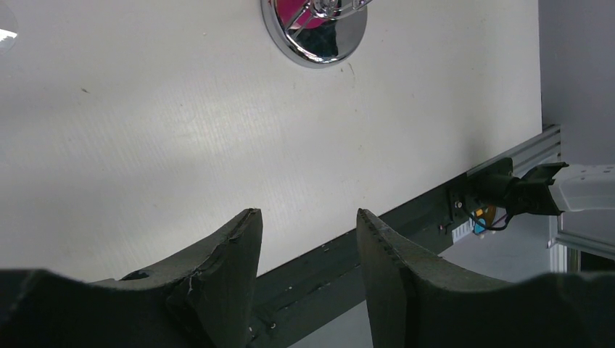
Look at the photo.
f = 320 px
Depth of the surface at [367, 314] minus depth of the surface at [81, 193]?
Along the depth axis, the surface at [367, 314] lies beyond the surface at [81, 193] by 21.2 cm.
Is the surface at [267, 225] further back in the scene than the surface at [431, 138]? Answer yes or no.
no
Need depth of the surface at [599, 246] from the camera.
In this image, the depth of the surface at [599, 246] is roughly 75.7 cm.
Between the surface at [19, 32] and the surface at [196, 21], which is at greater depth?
Of the surface at [19, 32] and the surface at [196, 21], the one sitting further away is the surface at [196, 21].
